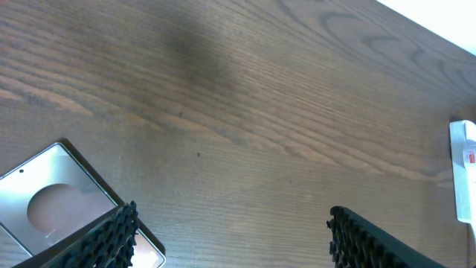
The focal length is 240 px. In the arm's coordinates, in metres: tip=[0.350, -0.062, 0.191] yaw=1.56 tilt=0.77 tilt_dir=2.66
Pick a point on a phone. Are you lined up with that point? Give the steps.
Phone: pixel (55, 198)
Where the gripper would land if lowered vertically: (167, 197)
Error right in the image ~ -0.104 m
Error up in the image ~ 0.000 m
Image right, in the arm's axes = (cos(yaw), sin(yaw)) = (cos(1.56), sin(1.56)) = (0.011, 1.000)
Image up, in the arm's axes = (-sin(yaw), cos(yaw)) = (-1.000, 0.011)
Move = error right * image right + error up * image up = -0.104 * (0.011, 1.000) + 0.000 * (-1.000, 0.011) = (-0.001, -0.104) m
New position = tip + move = (0.350, -0.062) + (-0.001, -0.104) = (0.349, -0.166) m
Distance to move = sqrt((-0.001)**2 + (-0.104)**2) = 0.104 m
Lined up (within 0.02 m)? 0.104 >= 0.02, so no
